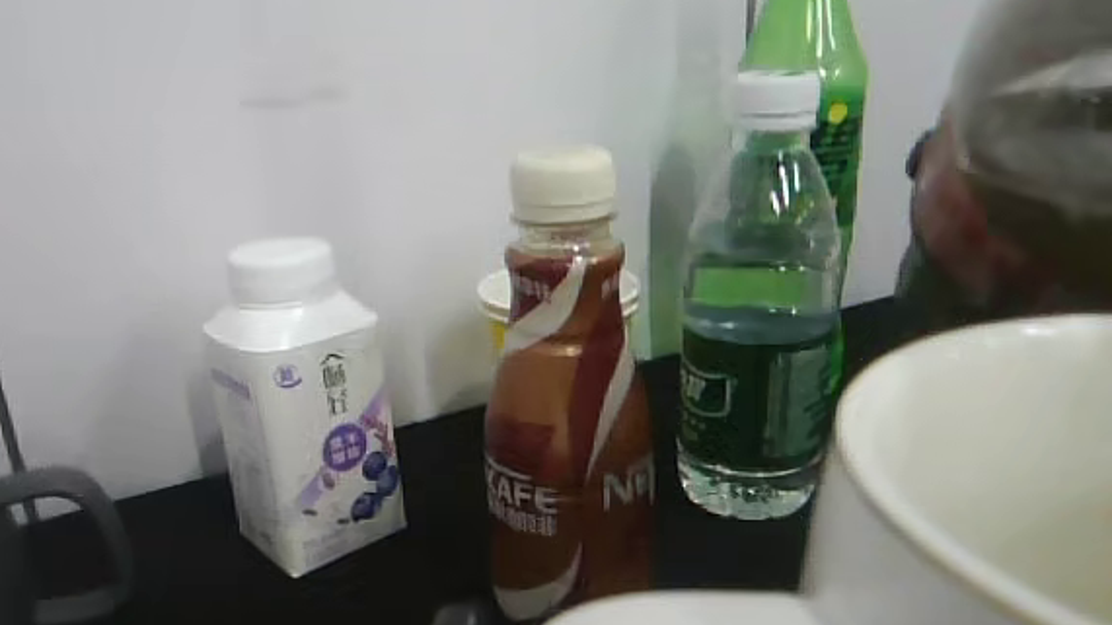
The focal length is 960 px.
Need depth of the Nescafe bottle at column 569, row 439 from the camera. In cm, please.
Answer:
29.6 cm.
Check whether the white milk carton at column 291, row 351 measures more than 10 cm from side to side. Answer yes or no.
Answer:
No.
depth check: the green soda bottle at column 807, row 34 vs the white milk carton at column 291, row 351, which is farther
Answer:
The green soda bottle.
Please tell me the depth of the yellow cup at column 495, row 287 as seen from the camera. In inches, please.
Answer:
17.2 in.
